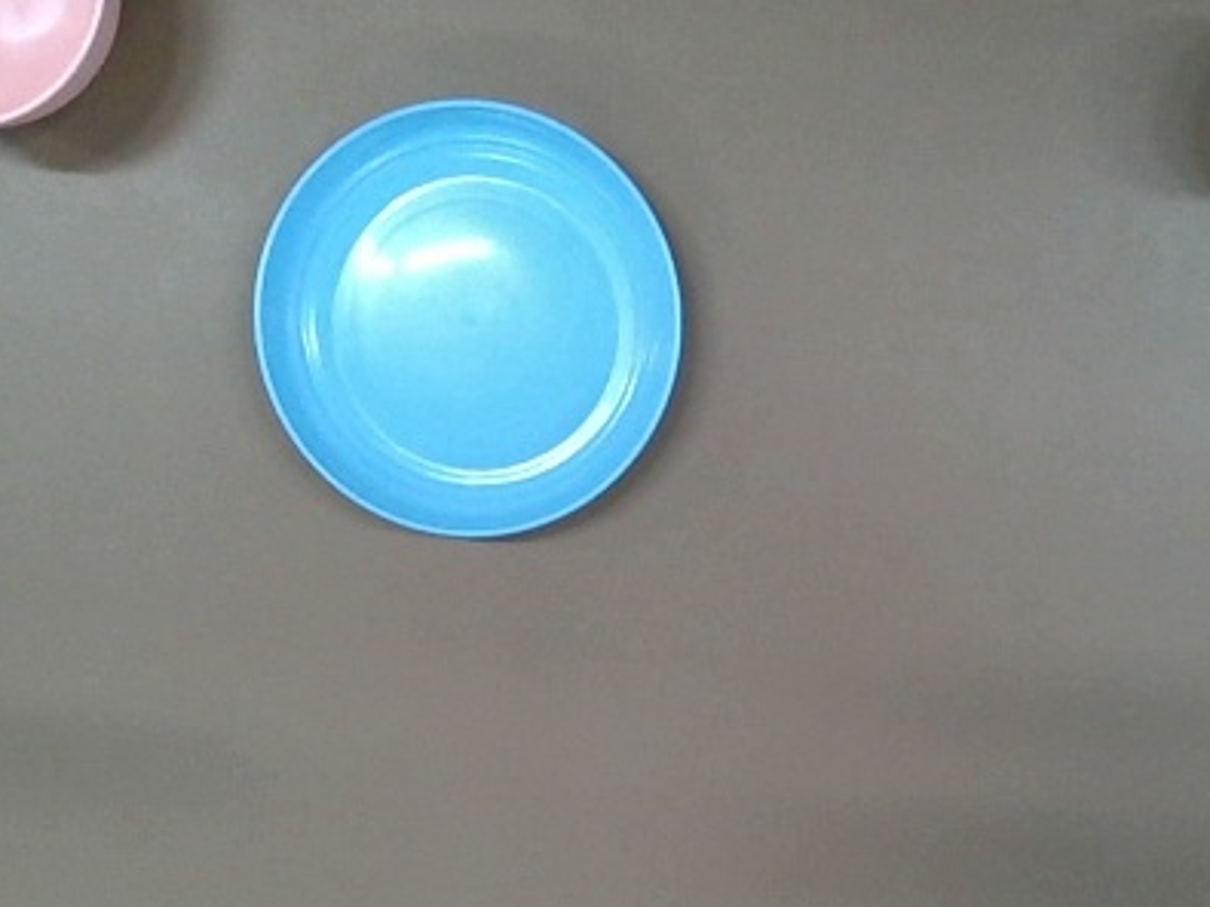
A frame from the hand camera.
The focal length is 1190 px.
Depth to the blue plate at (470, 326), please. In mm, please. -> It's 565 millimeters away.
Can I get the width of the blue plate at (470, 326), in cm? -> My estimate is 19.7 centimeters.
